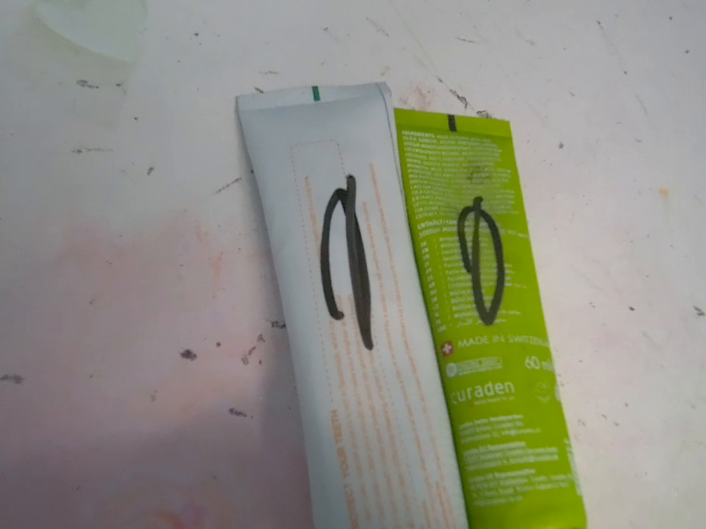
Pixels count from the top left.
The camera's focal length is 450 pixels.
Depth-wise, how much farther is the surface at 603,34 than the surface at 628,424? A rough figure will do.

It's 7 cm deeper.

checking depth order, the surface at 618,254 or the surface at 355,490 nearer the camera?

The surface at 355,490 is nearer.

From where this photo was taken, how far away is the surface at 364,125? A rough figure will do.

Somewhere near 14 cm.

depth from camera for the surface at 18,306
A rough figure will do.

About 12 cm from the camera.

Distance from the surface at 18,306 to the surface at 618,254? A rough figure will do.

Looks like 19 cm.

